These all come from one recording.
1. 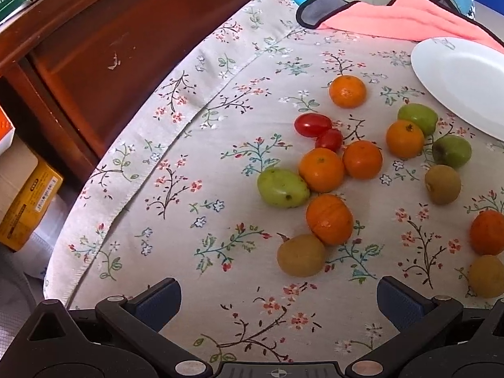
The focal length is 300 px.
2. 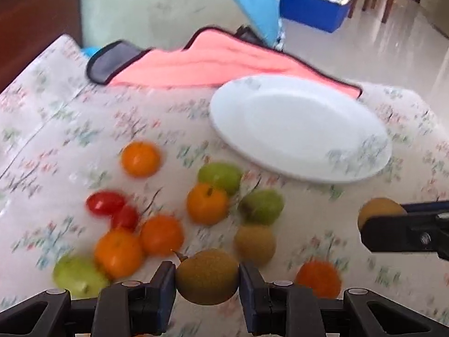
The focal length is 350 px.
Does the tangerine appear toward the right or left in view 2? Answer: left
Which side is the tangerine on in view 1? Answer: right
